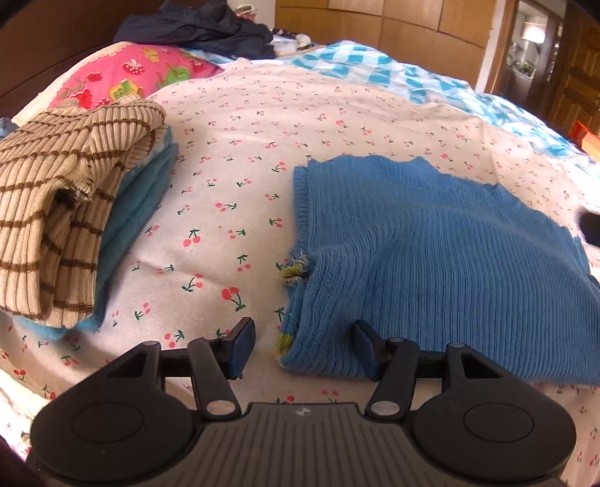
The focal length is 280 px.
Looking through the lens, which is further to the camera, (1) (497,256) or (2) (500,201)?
(2) (500,201)

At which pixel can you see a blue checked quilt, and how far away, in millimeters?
(375, 71), 667 millimeters

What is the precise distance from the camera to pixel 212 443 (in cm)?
4.7

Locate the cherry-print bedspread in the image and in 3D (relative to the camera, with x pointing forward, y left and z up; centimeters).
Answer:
(233, 157), at (27.7, 7.4, 10.9)

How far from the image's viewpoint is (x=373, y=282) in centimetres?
17.4

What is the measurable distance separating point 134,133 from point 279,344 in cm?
17.8

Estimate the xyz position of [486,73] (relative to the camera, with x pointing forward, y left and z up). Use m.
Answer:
(1.585, -1.566, 1.588)

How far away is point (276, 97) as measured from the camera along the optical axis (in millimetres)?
421

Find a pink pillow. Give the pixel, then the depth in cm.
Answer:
(124, 80), 34.6 cm

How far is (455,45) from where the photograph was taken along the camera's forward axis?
1.380m

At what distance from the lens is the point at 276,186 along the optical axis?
0.829 ft

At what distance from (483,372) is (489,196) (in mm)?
266

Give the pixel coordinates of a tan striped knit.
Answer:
(60, 209)

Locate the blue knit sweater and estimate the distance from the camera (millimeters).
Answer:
[431,255], 187 millimeters

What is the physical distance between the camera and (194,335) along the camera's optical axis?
0.484ft

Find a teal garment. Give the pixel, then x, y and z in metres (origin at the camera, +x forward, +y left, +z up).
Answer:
[138,209], at (0.212, 0.144, 0.045)

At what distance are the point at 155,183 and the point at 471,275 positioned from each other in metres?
0.285

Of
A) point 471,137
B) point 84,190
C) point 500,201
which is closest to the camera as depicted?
point 84,190

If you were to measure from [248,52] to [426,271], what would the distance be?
0.735 metres

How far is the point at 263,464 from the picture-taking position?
0.043 meters

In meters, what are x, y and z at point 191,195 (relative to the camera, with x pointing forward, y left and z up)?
(0.238, 0.102, 0.060)

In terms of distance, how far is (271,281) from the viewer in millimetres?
185

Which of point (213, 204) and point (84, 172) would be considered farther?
point (213, 204)
